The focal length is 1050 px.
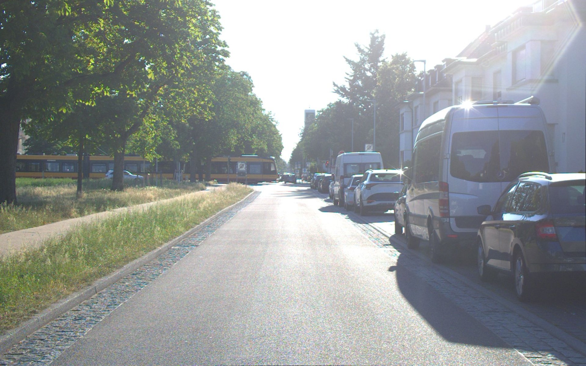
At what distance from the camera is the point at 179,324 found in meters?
10.0

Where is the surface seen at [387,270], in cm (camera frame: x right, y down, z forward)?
(150, 141, 1635)

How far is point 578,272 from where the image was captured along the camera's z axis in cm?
1115

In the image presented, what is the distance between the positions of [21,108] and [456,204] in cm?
1778

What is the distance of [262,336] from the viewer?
9283 mm

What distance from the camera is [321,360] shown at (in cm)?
816

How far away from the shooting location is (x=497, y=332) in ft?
32.7

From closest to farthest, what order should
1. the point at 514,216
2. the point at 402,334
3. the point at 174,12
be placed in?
1. the point at 402,334
2. the point at 514,216
3. the point at 174,12

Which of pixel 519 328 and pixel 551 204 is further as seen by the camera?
pixel 551 204

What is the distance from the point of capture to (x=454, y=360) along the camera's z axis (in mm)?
8303

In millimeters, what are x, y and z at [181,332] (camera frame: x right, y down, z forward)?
(-999, 1387, 9535)

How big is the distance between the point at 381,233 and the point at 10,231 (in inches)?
378

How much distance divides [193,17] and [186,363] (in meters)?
21.7

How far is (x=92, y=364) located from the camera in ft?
26.2

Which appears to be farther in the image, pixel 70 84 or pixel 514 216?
pixel 70 84

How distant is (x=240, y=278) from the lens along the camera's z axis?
1458 centimetres

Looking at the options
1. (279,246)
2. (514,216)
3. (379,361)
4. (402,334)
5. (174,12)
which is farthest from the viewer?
(174,12)

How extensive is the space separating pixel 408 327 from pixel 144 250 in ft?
29.4

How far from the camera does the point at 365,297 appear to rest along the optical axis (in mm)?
12392

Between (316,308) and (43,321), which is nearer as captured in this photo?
(43,321)

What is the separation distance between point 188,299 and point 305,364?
14.1 feet

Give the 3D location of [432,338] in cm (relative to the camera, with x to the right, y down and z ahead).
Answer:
(128, 142, 940)

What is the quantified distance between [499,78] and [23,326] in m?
44.5
